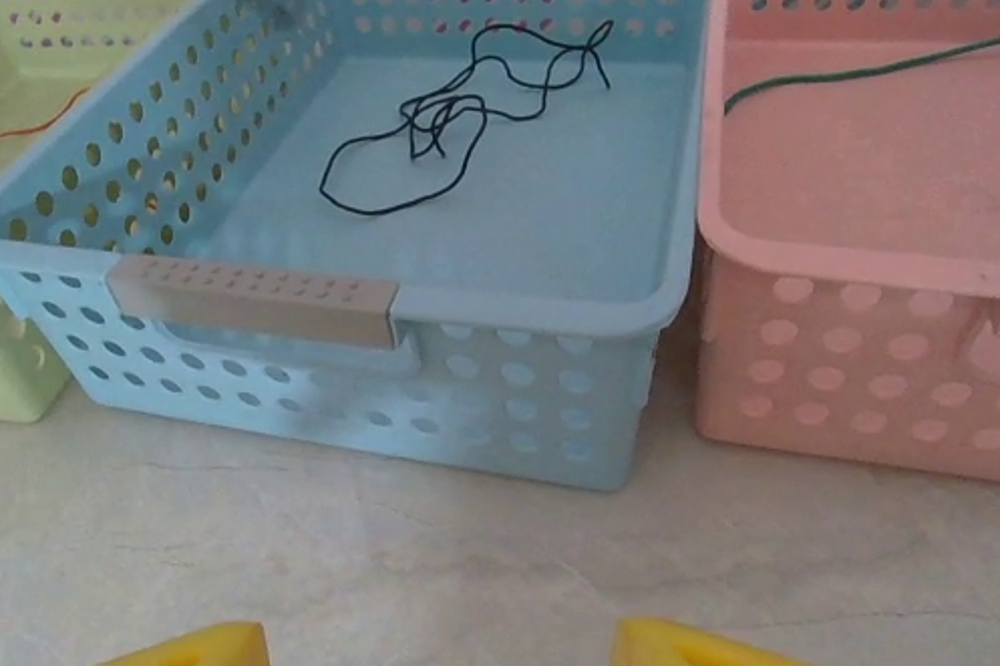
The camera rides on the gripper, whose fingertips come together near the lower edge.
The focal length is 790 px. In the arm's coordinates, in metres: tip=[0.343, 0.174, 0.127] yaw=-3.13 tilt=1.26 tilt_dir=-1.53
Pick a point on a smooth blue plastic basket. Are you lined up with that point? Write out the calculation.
Smooth blue plastic basket: at (477, 328)
Spot straight below the gripper: below the picture
Gap right in the picture ≈ 0.007 m
Gap up in the picture ≈ 0.096 m
Picture right, in the arm's axes = (cos(yaw), sin(yaw)) = (cos(-3.13), sin(-3.13)) = (-1.000, -0.012)
Picture up, in the arm's axes = (-sin(yaw), cos(yaw)) = (0.012, -1.000)
Move = gap right × picture right + gap up × picture up = 0.007 × (-1.000, -0.012) + 0.096 × (0.012, -1.000) = (-0.006, -0.096) m
Goal = tip + move = (0.343, 0.174) + (-0.006, -0.096) = (0.337, 0.078) m
Length of the move = √((-0.006)² + (-0.096)²) = 0.096 m
Lined up (within 0.02 m)? 0.096 ≥ 0.02, so no
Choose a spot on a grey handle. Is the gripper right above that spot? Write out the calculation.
Grey handle: at (298, 304)
Spot straight below the gripper: below the picture
Gap right in the picture ≈ -0.035 m
Gap up in the picture ≈ 0.103 m
Picture right, in the arm's axes = (cos(yaw), sin(yaw)) = (cos(-3.13), sin(-3.13)) = (-1.000, -0.012)
Picture up, in the arm's axes = (-sin(yaw), cos(yaw)) = (0.012, -1.000)
Move = gap right × picture right + gap up × picture up = -0.035 × (-1.000, -0.012) + 0.103 × (0.012, -1.000) = (0.036, -0.103) m
Goal = tip + move = (0.343, 0.174) + (0.036, -0.103) = (0.379, 0.071) m
Length of the move = √(0.036² + (-0.103)²) = 0.109 m
Lined up (within 0.02 m)? 0.109 ≥ 0.02, so no
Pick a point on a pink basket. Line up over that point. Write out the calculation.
Pink basket: at (888, 220)
Spot straight below the gripper: below the picture
Gap right in the picture ≈ 0.164 m
Gap up in the picture ≈ 0.211 m
Picture right, in the arm's axes = (cos(yaw), sin(yaw)) = (cos(-3.13), sin(-3.13)) = (-1.000, -0.012)
Picture up, in the arm's axes = (-sin(yaw), cos(yaw)) = (0.012, -1.000)
Move = gap right × picture right + gap up × picture up = 0.164 × (-1.000, -0.012) + 0.211 × (0.012, -1.000) = (-0.161, -0.213) m
Goal = tip + move = (0.343, 0.174) + (-0.161, -0.213) = (0.182, -0.039) m
Length of the move = √((-0.161)² + (-0.213)²) = 0.267 m
Lined up already (within 0.02 m)? 0.267 ≥ 0.02, so no
